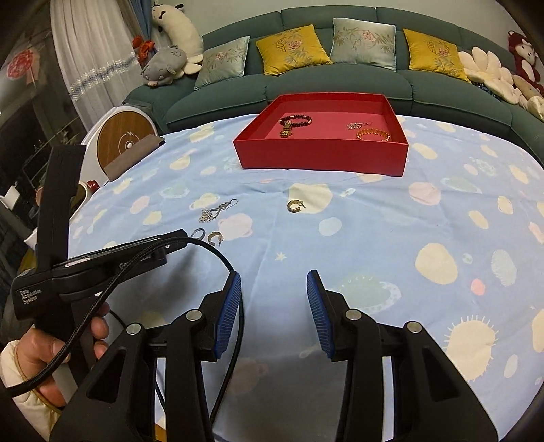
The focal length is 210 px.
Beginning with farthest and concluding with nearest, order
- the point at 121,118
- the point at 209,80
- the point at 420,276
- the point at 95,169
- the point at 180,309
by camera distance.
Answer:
the point at 209,80 > the point at 121,118 > the point at 95,169 > the point at 180,309 > the point at 420,276

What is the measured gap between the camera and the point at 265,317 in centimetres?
15.9

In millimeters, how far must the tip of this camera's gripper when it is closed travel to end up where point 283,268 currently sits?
60

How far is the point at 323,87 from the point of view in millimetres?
786

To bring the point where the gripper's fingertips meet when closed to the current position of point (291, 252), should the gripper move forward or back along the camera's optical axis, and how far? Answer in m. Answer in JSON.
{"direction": "forward", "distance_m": 0.069}

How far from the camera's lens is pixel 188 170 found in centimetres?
36.3

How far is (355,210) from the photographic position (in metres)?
0.213

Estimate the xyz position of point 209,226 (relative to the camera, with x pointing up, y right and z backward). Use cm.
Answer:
(-0.7, -7.6, -24.9)

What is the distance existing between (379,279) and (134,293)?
10.30 inches

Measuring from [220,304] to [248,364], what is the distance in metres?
0.086

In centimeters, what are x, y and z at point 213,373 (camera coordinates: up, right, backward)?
(-12.2, -4.7, -13.1)

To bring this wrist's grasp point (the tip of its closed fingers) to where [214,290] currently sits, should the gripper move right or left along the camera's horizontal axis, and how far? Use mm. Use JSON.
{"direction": "left", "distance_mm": 56}

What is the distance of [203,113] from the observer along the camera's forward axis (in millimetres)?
1019

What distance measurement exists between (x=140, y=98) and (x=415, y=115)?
64.06 inches

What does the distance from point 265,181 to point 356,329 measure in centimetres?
24.0

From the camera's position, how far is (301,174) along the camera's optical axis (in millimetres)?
276

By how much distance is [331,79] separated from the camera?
0.778 meters

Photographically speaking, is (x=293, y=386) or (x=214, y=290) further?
(x=214, y=290)

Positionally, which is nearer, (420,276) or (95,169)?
(420,276)

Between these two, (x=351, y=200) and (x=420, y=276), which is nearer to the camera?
(x=420, y=276)

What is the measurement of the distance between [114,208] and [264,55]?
1294 millimetres

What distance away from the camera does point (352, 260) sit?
17.8cm

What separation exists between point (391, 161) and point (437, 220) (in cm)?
9.3

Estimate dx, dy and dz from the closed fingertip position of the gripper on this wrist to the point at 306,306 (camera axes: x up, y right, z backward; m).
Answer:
(-0.033, 0.026, -0.030)

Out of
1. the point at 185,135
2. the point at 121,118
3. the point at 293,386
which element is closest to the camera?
the point at 293,386

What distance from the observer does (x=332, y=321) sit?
7.6 cm

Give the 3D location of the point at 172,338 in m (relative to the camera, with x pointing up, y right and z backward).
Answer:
(-0.043, -0.036, -0.061)
